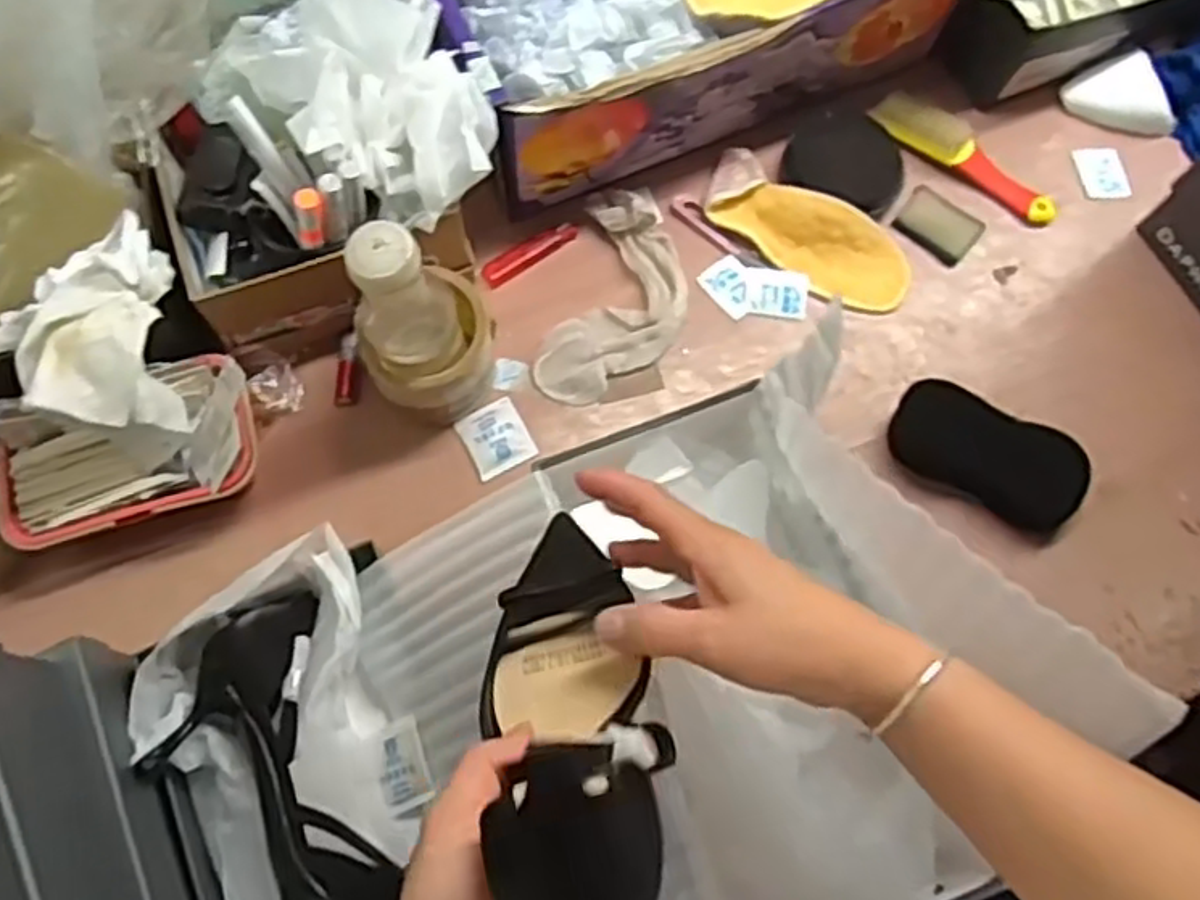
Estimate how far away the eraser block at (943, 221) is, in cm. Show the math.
Edge pixels: (901, 196), (972, 249)
True size parallel to the image plane: about 6.9 cm
Apparent size = sqrt((972 - 901)^2 + (249 - 196)^2) = 89 px
Focal length: about 960 px
Depth = focal length * true size / apparent size = 960 * 6.9 / 89 = 74.4 cm
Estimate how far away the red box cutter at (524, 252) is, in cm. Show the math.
Edge pixels: (483, 281), (576, 225)
True size parallel to the image plane: about 8.4 cm
Apparent size = sqrt((576 - 483)^2 + (281 - 225)^2) = 109 px
Depth = focal length * true size / apparent size = 960 * 8.4 / 109 = 74.0 cm
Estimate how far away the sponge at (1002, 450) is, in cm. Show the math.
Edge pixels: (895, 408), (1083, 503)
True size parallel to the image plane: about 14.5 cm
Apparent size = sqrt((1083 - 895)^2 + (503 - 408)^2) = 211 px
Depth = focal length * true size / apparent size = 960 * 14.5 / 211 = 66.0 cm
